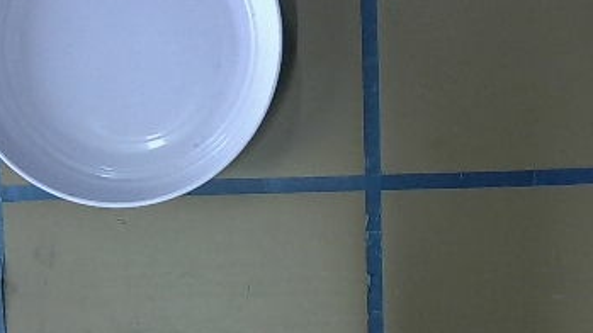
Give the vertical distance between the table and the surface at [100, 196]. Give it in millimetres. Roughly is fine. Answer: 20
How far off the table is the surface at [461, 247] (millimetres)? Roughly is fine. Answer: 0
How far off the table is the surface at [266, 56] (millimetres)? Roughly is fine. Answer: 17
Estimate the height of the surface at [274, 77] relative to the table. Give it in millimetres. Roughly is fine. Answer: 24
